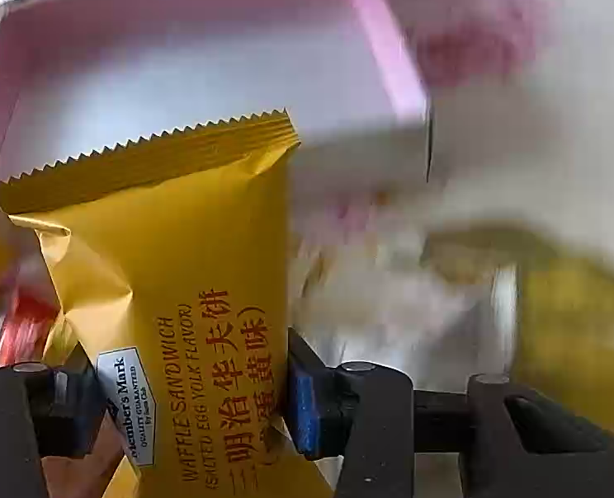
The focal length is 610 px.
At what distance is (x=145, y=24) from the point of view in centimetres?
38.5

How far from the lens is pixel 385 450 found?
75 millimetres

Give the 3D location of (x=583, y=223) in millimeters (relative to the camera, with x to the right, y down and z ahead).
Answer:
(129, -9, 264)

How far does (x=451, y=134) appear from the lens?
1.005 feet

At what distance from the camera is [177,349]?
0.102 meters

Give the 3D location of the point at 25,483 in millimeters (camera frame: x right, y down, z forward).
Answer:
(-31, 28, 62)

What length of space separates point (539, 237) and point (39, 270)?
0.240 metres

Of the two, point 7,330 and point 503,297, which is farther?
point 7,330

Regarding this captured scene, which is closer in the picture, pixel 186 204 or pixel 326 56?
pixel 186 204

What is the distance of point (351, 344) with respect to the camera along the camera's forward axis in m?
0.245

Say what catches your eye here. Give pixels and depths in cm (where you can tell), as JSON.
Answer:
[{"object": "pink box", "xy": [383, 40]}, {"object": "yellow waffle sandwich pack", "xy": [177, 271], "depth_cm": 9.9}, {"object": "red wrapper", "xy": [28, 312], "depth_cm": 24.2}]

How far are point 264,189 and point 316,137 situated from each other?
160 millimetres

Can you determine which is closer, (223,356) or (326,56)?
(223,356)

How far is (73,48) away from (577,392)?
0.375 m

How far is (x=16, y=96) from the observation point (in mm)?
361

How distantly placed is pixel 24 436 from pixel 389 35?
0.936 feet

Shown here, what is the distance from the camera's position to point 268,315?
0.105 metres

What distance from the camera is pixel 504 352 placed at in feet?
0.642
